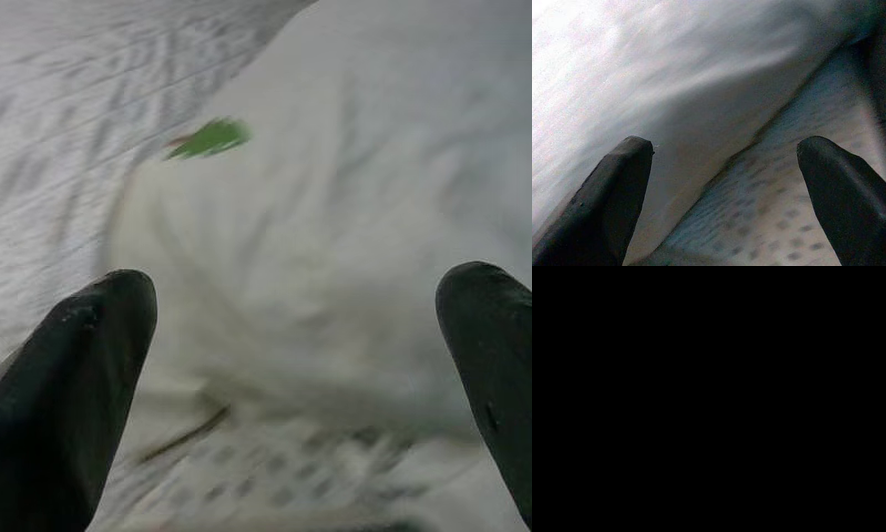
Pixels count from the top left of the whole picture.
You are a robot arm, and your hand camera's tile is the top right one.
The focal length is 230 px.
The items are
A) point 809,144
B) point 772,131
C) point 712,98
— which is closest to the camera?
point 809,144

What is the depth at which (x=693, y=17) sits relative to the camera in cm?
17.1

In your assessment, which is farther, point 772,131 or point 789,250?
point 772,131

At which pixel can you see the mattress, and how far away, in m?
[781, 211], 0.231 m

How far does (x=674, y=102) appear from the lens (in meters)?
0.145

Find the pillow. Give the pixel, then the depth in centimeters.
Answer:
(670, 83), 14.8 centimeters

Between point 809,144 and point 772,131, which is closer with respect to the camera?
point 809,144

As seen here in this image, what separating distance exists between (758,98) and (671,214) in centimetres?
12.2

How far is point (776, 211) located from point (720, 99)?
137 mm

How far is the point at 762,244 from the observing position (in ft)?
0.698

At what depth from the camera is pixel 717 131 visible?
0.172 meters

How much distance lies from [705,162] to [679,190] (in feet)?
0.096

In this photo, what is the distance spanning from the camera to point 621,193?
6.9 cm

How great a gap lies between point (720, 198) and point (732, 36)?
0.158 meters

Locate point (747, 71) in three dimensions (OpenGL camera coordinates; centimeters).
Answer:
(3.1, 4.9, -18.0)

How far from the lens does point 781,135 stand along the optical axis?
11.14 inches

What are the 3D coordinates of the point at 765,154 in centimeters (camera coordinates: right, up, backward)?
(6.7, -2.6, -26.9)

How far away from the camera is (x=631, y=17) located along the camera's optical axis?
167mm

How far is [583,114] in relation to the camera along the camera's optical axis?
129mm
